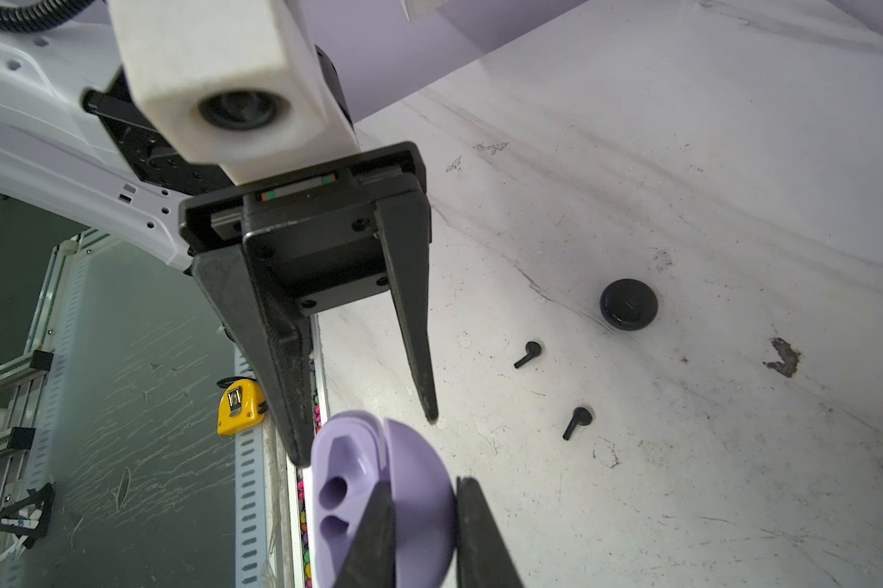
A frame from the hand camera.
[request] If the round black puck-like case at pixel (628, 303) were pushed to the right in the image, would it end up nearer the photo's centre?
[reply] No.
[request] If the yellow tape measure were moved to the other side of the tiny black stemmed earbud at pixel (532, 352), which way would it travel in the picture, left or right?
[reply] Right.
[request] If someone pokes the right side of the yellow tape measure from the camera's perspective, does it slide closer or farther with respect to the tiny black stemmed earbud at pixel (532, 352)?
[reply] Farther.
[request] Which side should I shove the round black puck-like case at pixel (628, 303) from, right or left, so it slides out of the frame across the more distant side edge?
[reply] Right.
